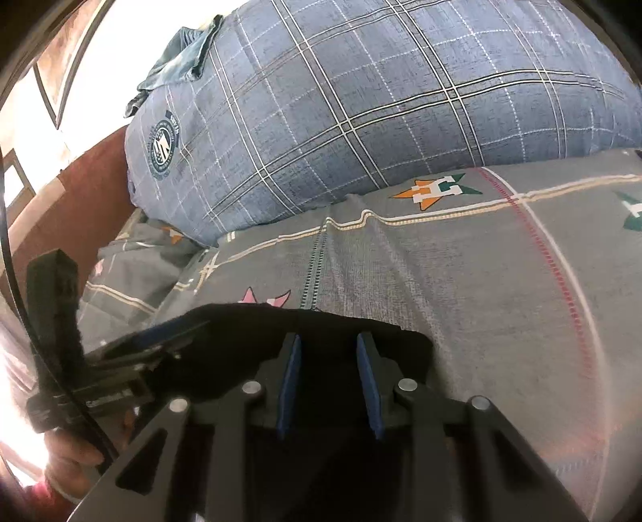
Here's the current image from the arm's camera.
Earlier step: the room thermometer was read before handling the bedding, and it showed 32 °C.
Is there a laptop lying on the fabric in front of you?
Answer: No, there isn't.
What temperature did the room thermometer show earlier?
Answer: It showed 32 °C.
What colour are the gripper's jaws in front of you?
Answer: The gripper's jaws are mostly black.
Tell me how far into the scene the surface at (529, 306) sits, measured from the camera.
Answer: 11.3 centimetres
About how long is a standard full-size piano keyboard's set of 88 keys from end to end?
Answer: The 88 keys span roughly 1.2 metres, or about 4 feet.
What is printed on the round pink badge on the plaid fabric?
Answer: The round badge on the plaid fabric isn't pink; it is dark blue or teal with pale lettering.
